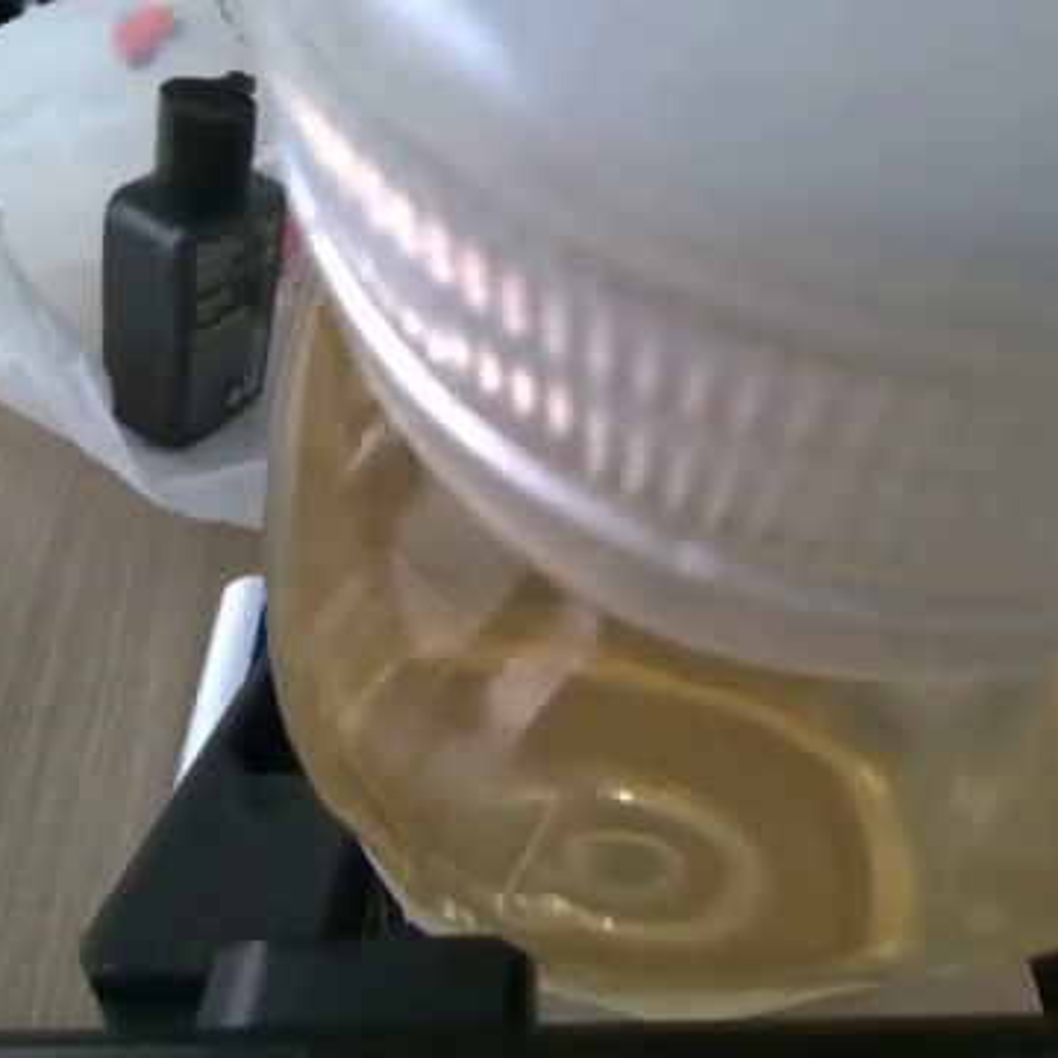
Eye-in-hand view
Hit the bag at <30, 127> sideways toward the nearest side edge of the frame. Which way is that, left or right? left
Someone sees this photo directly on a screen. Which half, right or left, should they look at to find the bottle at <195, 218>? left
